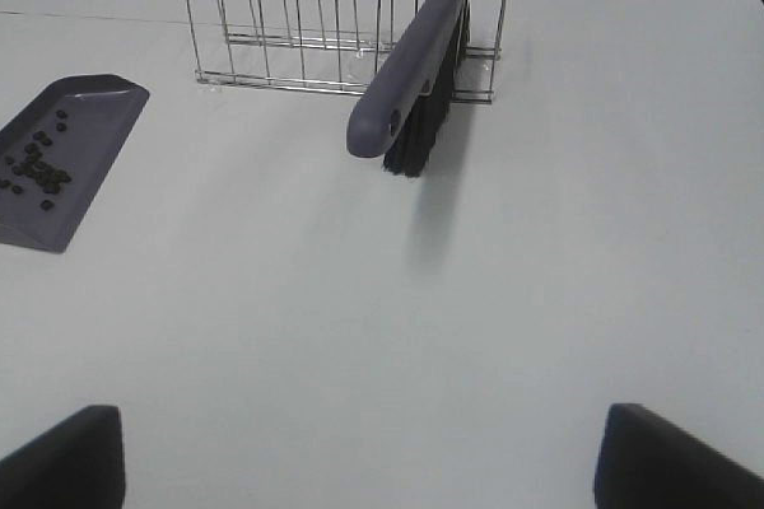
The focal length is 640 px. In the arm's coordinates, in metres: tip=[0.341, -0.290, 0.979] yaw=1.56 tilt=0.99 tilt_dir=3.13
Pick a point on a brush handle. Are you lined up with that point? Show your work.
Brush handle: at (406, 75)
Going straight down, the gripper lands: below the image
Offset right in the image: about 0.036 m
Offset up in the image: about 0.308 m
Image right, in the arm's axes = (cos(yaw), sin(yaw)) = (cos(1.56), sin(1.56)) = (0.011, 1.000)
Image up, in the arm's axes = (-sin(yaw), cos(yaw)) = (-1.000, 0.011)
Move = offset right * image right + offset up * image up = 0.036 * (0.011, 1.000) + 0.308 * (-1.000, 0.011) = (-0.308, 0.039) m
New position = tip + move = (0.341, -0.290) + (-0.308, 0.039) = (0.033, -0.251) m
Distance to move = sqrt((-0.308)^2 + 0.039^2) = 0.310 m
Lined up (within 0.02 m)? 0.310 >= 0.02, so no
